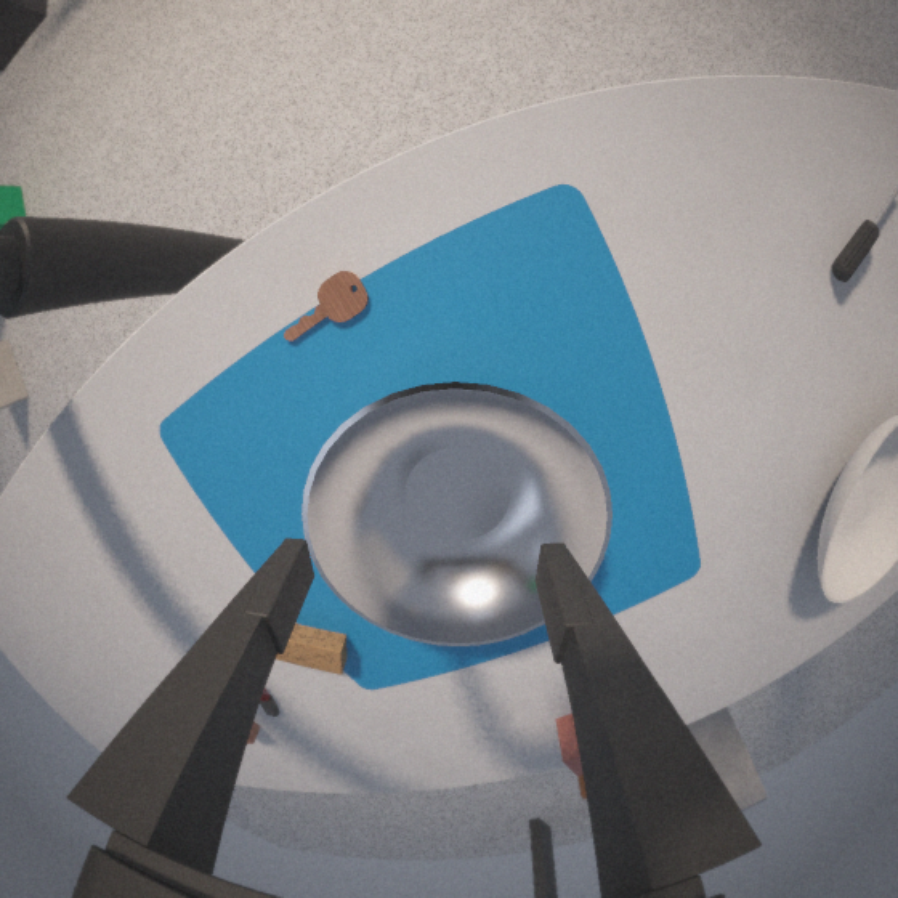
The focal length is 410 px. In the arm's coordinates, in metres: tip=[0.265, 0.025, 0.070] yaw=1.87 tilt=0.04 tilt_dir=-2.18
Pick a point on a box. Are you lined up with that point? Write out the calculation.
Box: pixel (316, 650)
Where the gripper would land: (438, 451)
Error right in the image ≈ -0.096 m
Error up in the image ≈ -0.163 m
Image right, in the arm's axes = (cos(yaw), sin(yaw)) = (cos(1.87), sin(1.87)) = (-0.295, 0.956)
Image up, in the arm's axes = (-sin(yaw), cos(yaw)) = (-0.956, -0.295)
Move = error right × image right + error up × image up = -0.096 × (-0.295, 0.956) + (-0.163) × (-0.956, -0.295) = (0.184, -0.044) m
Target = tip + move = (0.265, 0.025) + (0.184, -0.044) = (0.449, -0.019) m
Distance to move = √(0.184² + (-0.044)²) = 0.189 m
Lined up (within 0.02 m)? 0.189 ≥ 0.02, so no
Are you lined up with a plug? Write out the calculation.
Plug: pixel (268, 704)
Where the gripper would land: (438, 451)
Error right in the image ≈ -0.180 m
Error up in the image ≈ -0.287 m
Image right, in the arm's axes = (cos(yaw), sin(yaw)) = (cos(1.87), sin(1.87)) = (-0.295, 0.956)
Image up, in the arm's axes = (-sin(yaw), cos(yaw)) = (-0.956, -0.295)
Move = error right × image right + error up × image up = -0.180 × (-0.295, 0.956) + (-0.287) × (-0.956, -0.295) = (0.327, -0.087) m
Target = tip + move = (0.265, 0.025) + (0.327, -0.087) = (0.592, -0.062) m
Distance to move = √(0.327² + (-0.087)²) = 0.338 m
Lined up (within 0.02 m)? 0.338 ≥ 0.02, so no
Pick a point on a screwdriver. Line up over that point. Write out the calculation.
Screwdriver: pixel (855, 247)
Where the gripper would land: (438, 451)
Error right in the image ≈ 0.290 m
Error up in the image ≈ 0.163 m
Image right, in the arm's axes = (cos(yaw), sin(yaw)) = (cos(1.87), sin(1.87)) = (-0.295, 0.956)
Image up, in the arm's axes = (-sin(yaw), cos(yaw)) = (-0.956, -0.295)
Move = error right × image right + error up × image up = 0.290 × (-0.295, 0.956) + 0.163 × (-0.956, -0.295) = (-0.241, 0.229) m
Target = tip + move = (0.265, 0.025) + (-0.241, 0.229) = (0.024, 0.254) m
Distance to move = √((-0.241)² + 0.229²) = 0.332 m
Lined up before the move (within 0.02 m)? 0.332 ≥ 0.02, so no
